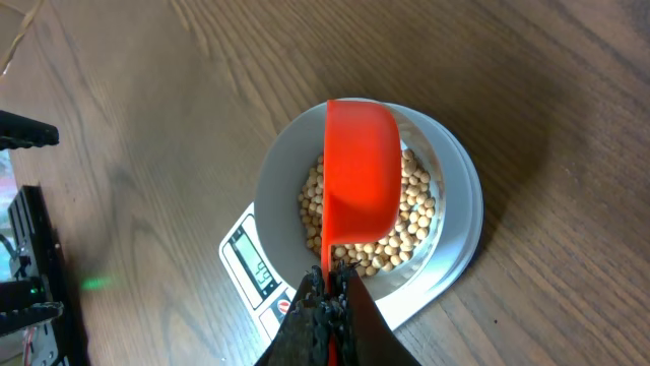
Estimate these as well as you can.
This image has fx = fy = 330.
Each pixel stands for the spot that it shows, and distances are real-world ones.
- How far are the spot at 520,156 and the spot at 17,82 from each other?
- 89.6 cm
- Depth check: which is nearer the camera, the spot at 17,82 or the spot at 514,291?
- the spot at 514,291
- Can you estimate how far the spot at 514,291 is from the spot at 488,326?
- 2.9 cm
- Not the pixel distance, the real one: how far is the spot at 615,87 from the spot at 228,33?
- 35.9 cm
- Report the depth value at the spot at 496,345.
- 21.2 cm
